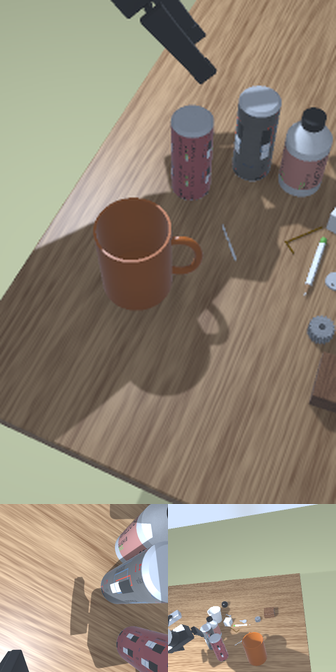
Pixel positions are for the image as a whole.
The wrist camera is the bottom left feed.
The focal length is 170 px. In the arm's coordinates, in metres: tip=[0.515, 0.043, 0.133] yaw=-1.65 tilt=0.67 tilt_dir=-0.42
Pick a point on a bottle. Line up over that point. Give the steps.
Bottle: at (156, 528)
Where the gripper would land if lowered straight down: (73, 630)
Gap right in the picture: about 0.077 m
Gap up in the picture: about 0.116 m
Picture right, in the arm's axes = (cos(yaw), sin(yaw)) = (cos(-1.65), sin(-1.65)) = (-0.079, -0.997)
Picture up, in the arm's axes = (-sin(yaw), cos(yaw)) = (0.997, -0.079)
Move = gap right * picture right + gap up * picture up = 0.077 * (-0.079, -0.997) + 0.116 * (0.997, -0.079) = (0.110, -0.086) m
New position = tip + move = (0.515, 0.043) + (0.110, -0.086) = (0.625, -0.043) m
Length of the move = sqrt(0.110^2 + (-0.086)^2) = 0.140 m
Lined up before the move (within 0.02 m)? 0.140 >= 0.02, so no
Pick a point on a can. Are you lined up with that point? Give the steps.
Can: at (158, 650)
Where the gripper would land if lowered straight down: (73, 630)
Gap right in the picture: about 0.069 m
Gap up in the picture: about -0.008 m
Picture right, in the arm's axes = (cos(yaw), sin(yaw)) = (cos(-1.65), sin(-1.65)) = (-0.079, -0.997)
Picture up, in the arm's axes = (-sin(yaw), cos(yaw)) = (0.997, -0.079)
Move = gap right * picture right + gap up * picture up = 0.069 * (-0.079, -0.997) + (-0.008) * (0.997, -0.079) = (-0.013, -0.068) m
New position = tip + move = (0.515, 0.043) + (-0.013, -0.068) = (0.502, -0.025) m
Length of the move = sqrt((-0.013)^2 + (-0.068)^2) = 0.069 m
Lined up (within 0.02 m)? 0.069 >= 0.02, so no
